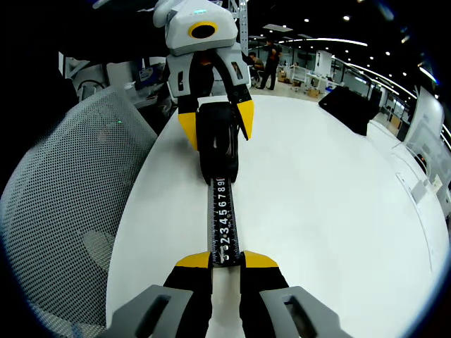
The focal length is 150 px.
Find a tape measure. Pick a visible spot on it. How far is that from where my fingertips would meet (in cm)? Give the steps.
Where the fingertips would meet: pixel (230, 246), depth: about 12.5 cm
Tape measure: pixel (224, 236), depth: about 12.6 cm
Forward = object depth - fingertip depth = 12.6 - 12.5 = 0.1 cm
Right of the fingertips: about -0.6 cm
Down from the fingertips: about -1.0 cm
Straight-line distance = sqrt(forward^2 + right^2 + down^2) = sqrt(0.1^2 + (-0.6)^2 + (-1.0)^2) = 1.2 cm
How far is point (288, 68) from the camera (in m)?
3.203
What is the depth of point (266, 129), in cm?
27.2
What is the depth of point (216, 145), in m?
0.161
